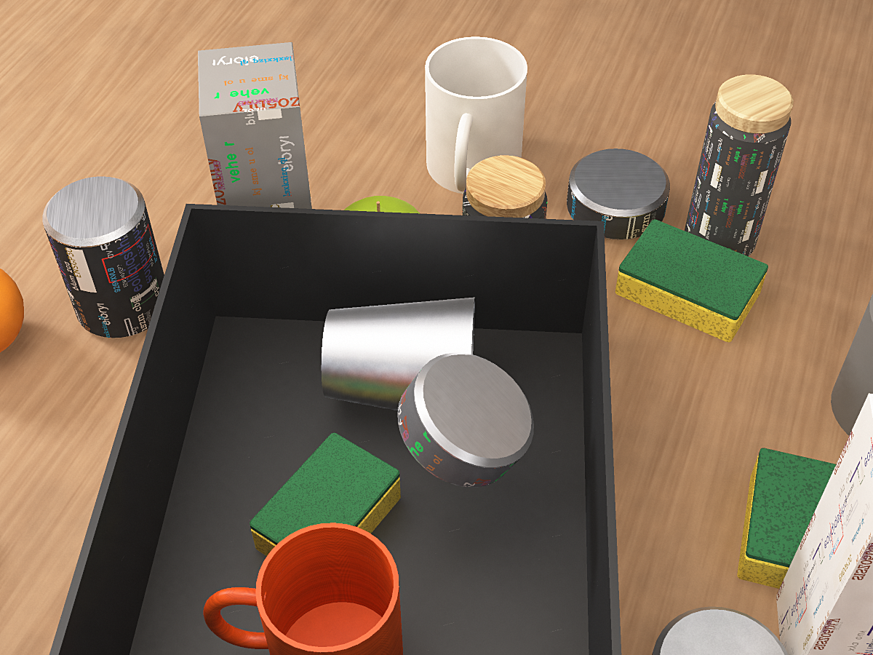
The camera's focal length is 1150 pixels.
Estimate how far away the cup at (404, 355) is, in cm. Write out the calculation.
Physical size ≈ 10.6 cm
Opposite edges: (321, 363), (472, 350)
Size in the image = sqrt((472 - 321)^2 + (363 - 350)^2) = 152 px
Depth = focal length * physical size / size in the image = 1150 * 10.6 / 152 = 80.2 cm
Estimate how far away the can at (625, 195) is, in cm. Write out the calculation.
Physical size ≈ 8.3 cm
Opposite edges: (568, 187), (667, 201)
Size in the image = sqrt((667 - 568)^2 + (201 - 187)^2) = 100 px
Depth = focal length * physical size / size in the image = 1150 * 8.3 / 100 = 95.5 cm
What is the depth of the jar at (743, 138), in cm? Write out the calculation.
Physical size ≈ 13.8 cm
Opposite edges: (714, 242), (762, 76)
Size in the image = sqrt((762 - 714)^2 + (242 - 76)^2) = 173 px
Depth = focal length * physical size / size in the image = 1150 * 13.8 / 173 = 91.7 cm
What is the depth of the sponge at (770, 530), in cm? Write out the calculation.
Physical size ≈ 9.3 cm
Opposite edges: (752, 581), (798, 456)
Size in the image = sqrt((798 - 752)^2 + (581 - 456)^2) = 133 px
Depth = focal length * physical size / size in the image = 1150 * 9.3 / 133 = 80.4 cm
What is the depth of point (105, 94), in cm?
110.6
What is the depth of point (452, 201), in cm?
100.7
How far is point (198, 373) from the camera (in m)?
0.870
